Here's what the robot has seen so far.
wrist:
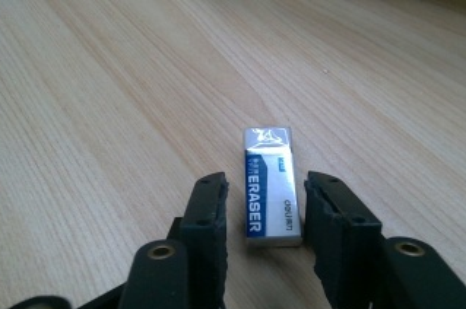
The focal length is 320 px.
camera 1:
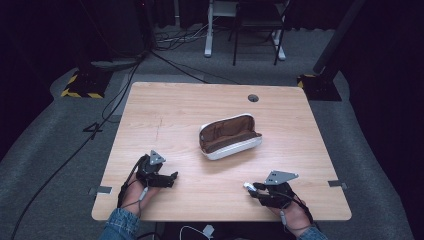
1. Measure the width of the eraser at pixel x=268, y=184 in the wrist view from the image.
1.6 cm
